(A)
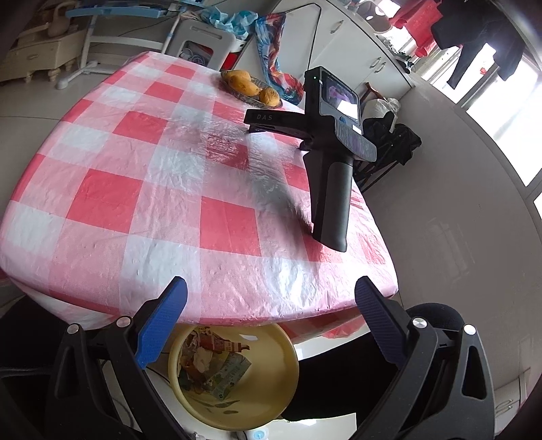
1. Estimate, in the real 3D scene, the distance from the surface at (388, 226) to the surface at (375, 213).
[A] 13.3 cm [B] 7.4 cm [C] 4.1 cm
A
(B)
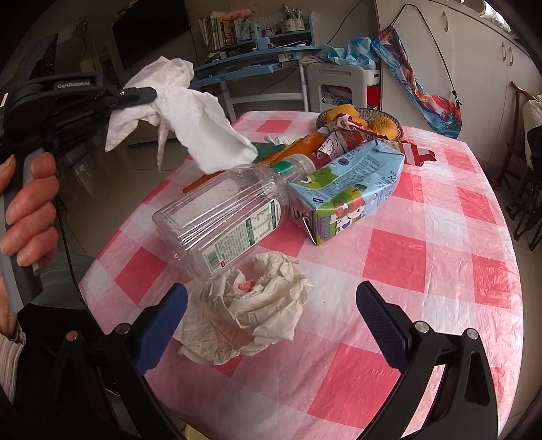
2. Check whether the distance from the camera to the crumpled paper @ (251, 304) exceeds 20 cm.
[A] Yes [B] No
B
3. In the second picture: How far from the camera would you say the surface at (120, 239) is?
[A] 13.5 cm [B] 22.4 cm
B
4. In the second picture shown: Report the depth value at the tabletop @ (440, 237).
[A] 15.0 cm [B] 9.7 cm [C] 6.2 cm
A
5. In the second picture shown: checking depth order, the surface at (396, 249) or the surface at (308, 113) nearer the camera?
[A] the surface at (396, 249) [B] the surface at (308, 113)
A
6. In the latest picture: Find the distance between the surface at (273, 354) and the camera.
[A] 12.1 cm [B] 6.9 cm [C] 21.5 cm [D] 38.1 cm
A
